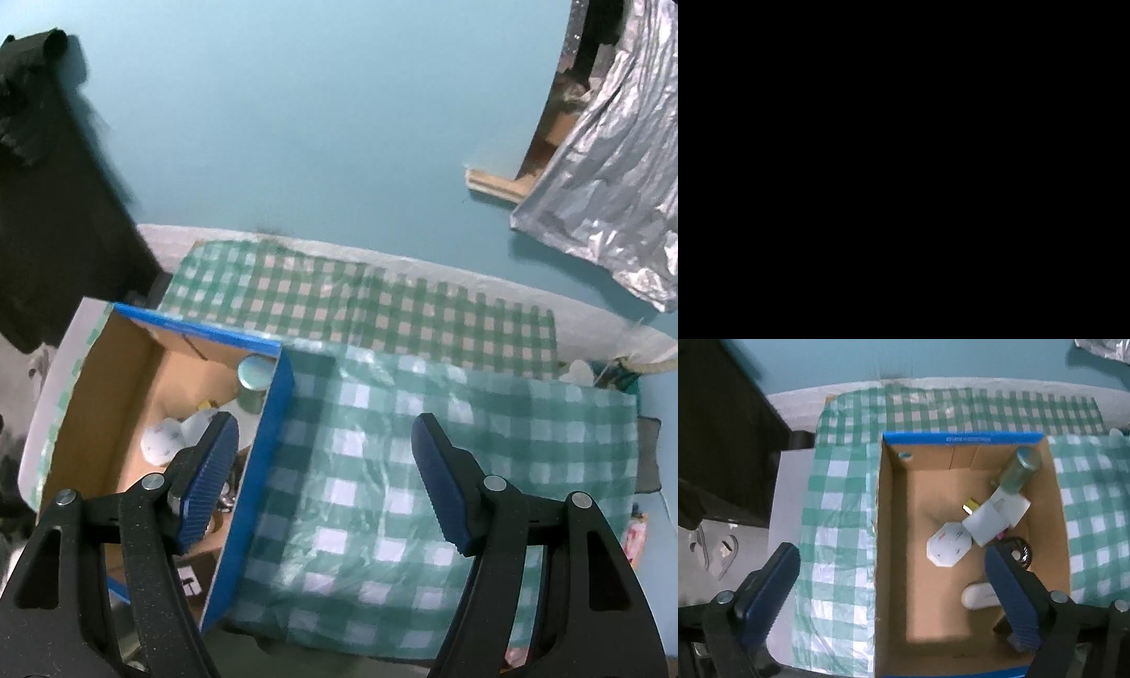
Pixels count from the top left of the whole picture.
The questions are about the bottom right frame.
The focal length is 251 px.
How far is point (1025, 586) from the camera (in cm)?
7.4
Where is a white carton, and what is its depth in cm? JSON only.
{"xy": [991, 522], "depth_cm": 31.6}
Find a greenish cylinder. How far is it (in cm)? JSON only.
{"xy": [1021, 468], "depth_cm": 29.6}
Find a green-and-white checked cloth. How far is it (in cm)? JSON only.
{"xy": [835, 526], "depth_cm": 38.1}
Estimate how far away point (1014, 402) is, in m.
0.811
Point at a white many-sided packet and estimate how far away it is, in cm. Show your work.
Location: (948, 545)
Endpoints: (931, 562), (965, 529)
Span in the image = sqrt((965 - 931)^2 + (562 - 529)^2) = 47 px
Real span ≈ 6.6 cm
Depth = focal length * real span / span in the image = 251 * 6.6 / 47 = 35.2 cm
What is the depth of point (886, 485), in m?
0.338
